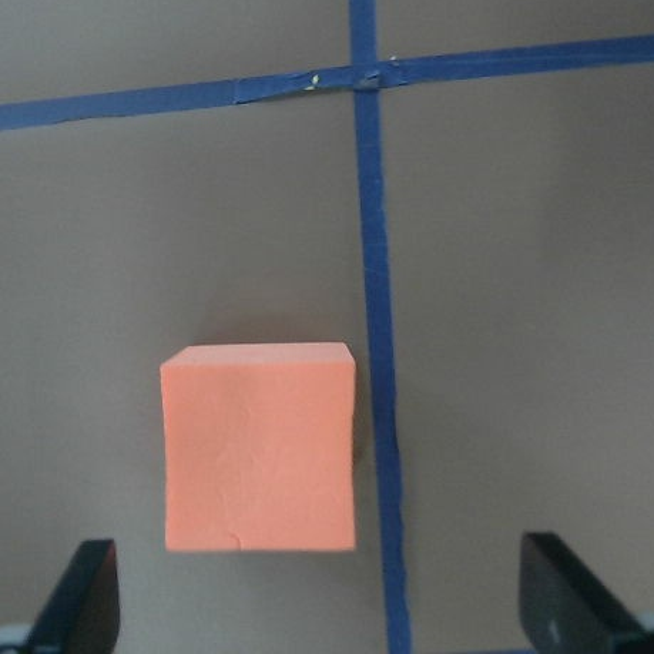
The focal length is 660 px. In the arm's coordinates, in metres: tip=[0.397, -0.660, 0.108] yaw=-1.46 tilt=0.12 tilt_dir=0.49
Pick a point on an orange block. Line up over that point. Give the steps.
Orange block: pixel (257, 415)
Going straight down, the gripper lands at: (311, 500)
Gap right in the image ≈ -0.017 m
Gap up in the image ≈ 0.027 m
Image right, in the arm's axes = (cos(yaw), sin(yaw)) = (cos(-1.46), sin(-1.46)) = (0.111, -0.994)
Image up, in the arm's axes = (-sin(yaw), cos(yaw)) = (0.994, 0.111)
Move = gap right * image right + gap up * image up = -0.017 * (0.111, -0.994) + 0.027 * (0.994, 0.111) = (0.025, 0.020) m
New position = tip + move = (0.397, -0.660) + (0.025, 0.020) = (0.422, -0.640) m
Distance to move = sqrt(0.025^2 + 0.020^2) = 0.032 m
Lined up already (within 0.02 m)? 0.032 >= 0.02, so no
